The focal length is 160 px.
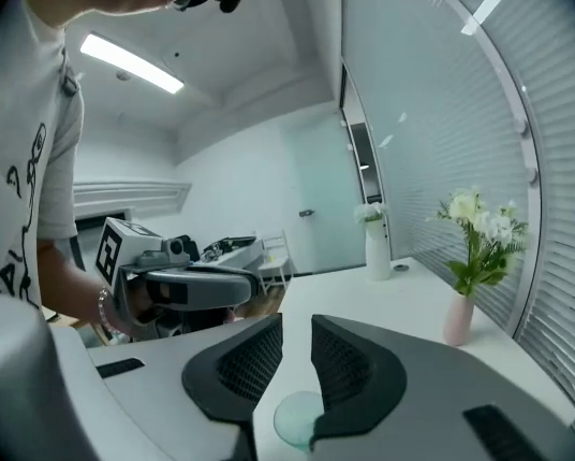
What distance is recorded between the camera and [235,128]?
7.654 ft

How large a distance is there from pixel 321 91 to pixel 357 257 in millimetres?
2479

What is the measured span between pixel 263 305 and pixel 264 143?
227.1cm

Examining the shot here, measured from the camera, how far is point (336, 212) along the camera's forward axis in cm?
215.4

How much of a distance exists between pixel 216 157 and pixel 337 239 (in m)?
2.349

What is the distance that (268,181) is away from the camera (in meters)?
2.326

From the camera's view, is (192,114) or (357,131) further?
(192,114)

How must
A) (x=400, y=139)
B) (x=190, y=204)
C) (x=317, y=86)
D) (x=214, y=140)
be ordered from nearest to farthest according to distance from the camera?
(x=400, y=139), (x=317, y=86), (x=214, y=140), (x=190, y=204)

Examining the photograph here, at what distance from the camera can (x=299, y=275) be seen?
2436mm

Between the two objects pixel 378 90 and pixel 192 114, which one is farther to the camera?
pixel 192 114

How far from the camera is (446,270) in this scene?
0.461 metres

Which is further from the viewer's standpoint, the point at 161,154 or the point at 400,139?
the point at 161,154

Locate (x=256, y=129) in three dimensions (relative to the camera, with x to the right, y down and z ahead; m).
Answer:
(-0.479, -1.540, 2.243)

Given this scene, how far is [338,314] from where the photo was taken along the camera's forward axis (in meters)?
0.448

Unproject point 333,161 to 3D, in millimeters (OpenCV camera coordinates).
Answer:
(607, -932, 2043)

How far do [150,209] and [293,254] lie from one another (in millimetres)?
2534

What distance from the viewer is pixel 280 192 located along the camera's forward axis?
2.310 metres

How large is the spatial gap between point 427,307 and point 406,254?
654mm

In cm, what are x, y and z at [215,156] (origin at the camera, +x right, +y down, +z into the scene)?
(-122.7, -124.6, 249.6)

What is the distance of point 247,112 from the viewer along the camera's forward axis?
7.366 ft

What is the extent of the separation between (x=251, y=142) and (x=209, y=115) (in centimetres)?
110.7

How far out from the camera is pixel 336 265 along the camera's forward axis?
2286 mm

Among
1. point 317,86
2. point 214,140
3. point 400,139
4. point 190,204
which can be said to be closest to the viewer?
point 400,139
